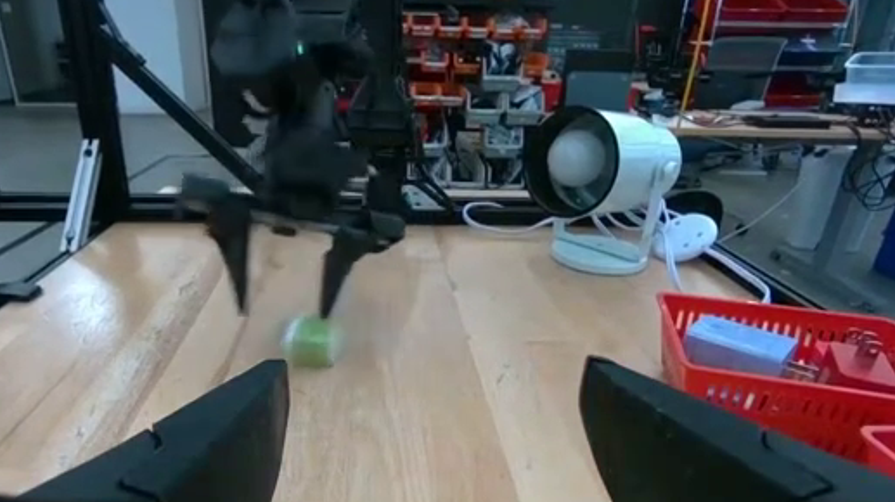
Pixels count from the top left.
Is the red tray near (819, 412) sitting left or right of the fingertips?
Right.
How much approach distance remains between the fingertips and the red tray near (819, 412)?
0.167 m.
